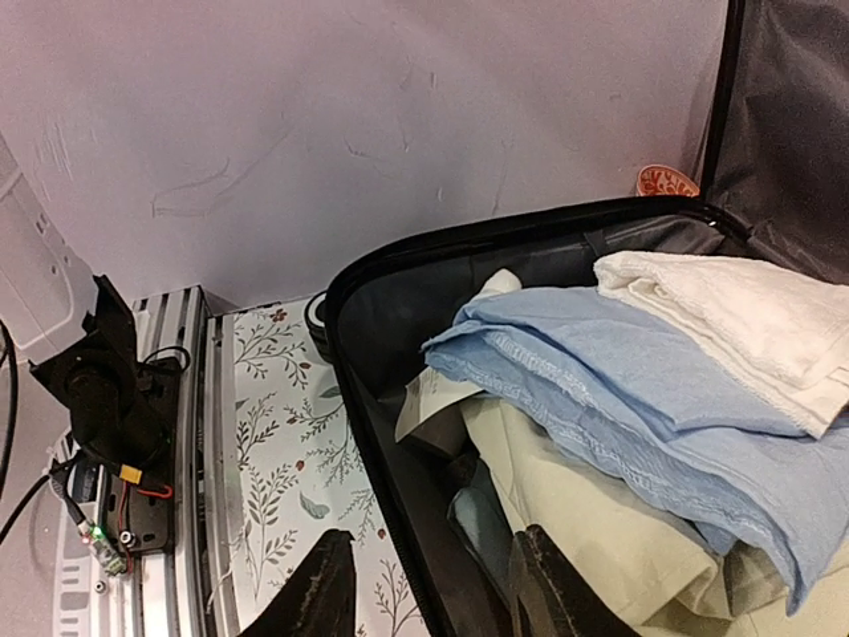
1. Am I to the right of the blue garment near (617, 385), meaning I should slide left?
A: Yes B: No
B
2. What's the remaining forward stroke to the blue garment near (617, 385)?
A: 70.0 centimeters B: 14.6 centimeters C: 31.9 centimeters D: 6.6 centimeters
D
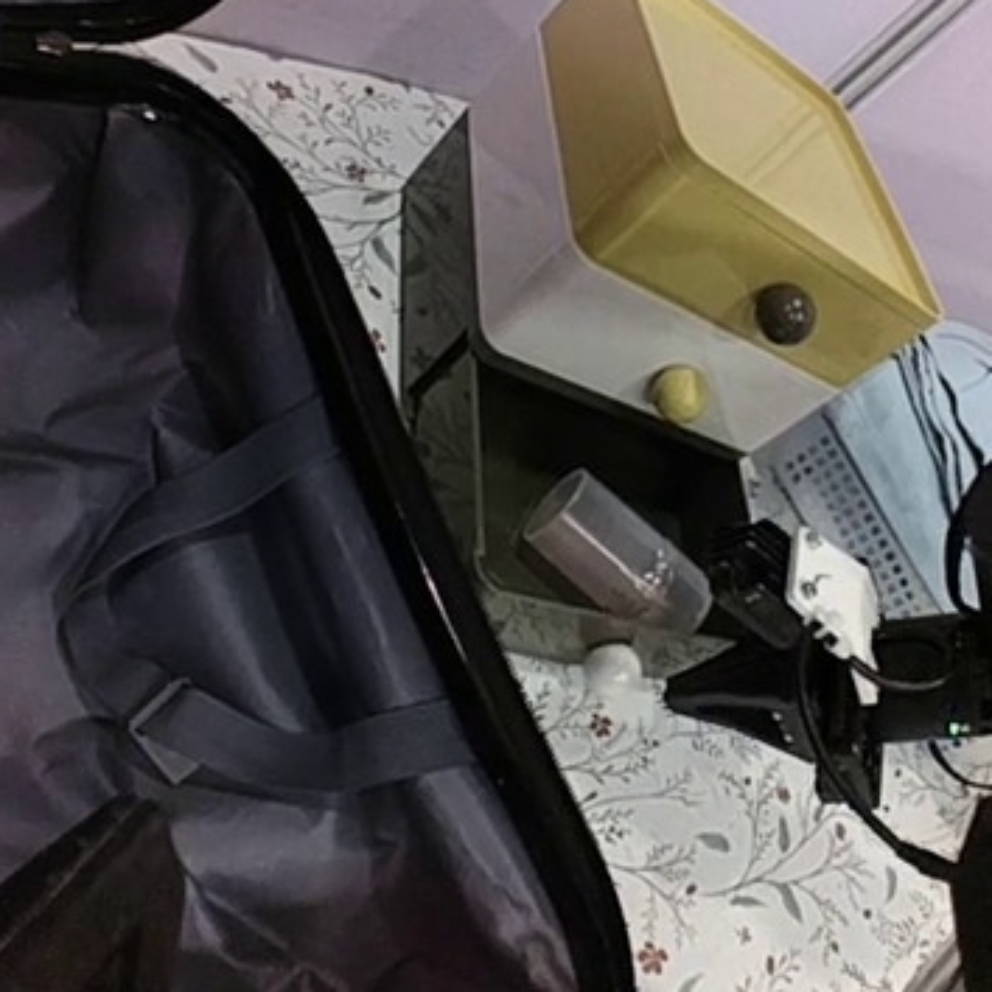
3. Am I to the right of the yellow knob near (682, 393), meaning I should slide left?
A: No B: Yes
A
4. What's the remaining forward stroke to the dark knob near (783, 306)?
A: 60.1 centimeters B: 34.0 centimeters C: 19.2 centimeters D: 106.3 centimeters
B
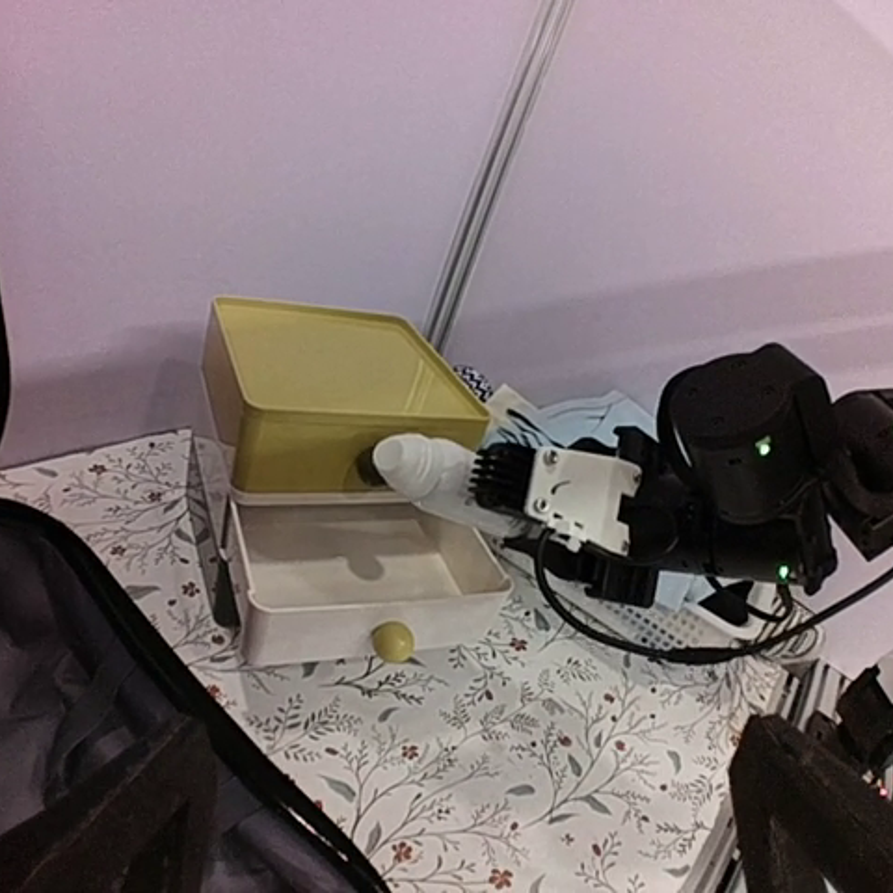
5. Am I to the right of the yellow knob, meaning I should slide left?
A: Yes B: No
A
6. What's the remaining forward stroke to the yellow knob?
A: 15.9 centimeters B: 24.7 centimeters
B
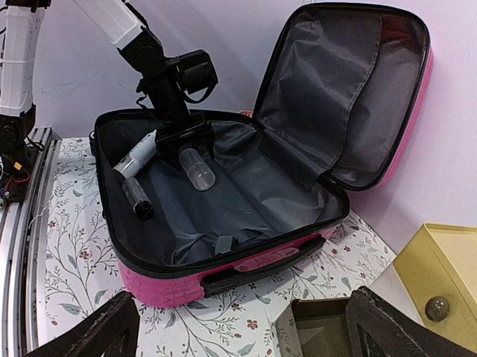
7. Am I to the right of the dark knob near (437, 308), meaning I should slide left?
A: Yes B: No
B
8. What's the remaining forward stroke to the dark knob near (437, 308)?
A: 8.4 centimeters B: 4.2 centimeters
B
